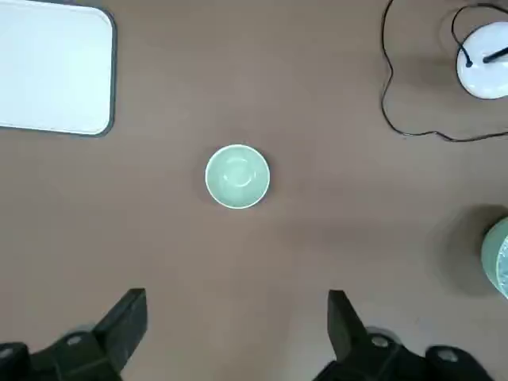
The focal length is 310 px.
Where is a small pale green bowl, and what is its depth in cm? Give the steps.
Location: (236, 172)
Opposite edges: (205, 176), (269, 176)
Size in pixels = 269 - 205 = 64 px
True size ≈ 12.4 cm
Depth = focal length · true size / size in pixels = 310 · 12.4 / 64 = 60.1 cm
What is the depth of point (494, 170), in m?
0.62
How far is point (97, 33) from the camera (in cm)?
59.0
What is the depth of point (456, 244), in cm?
64.6
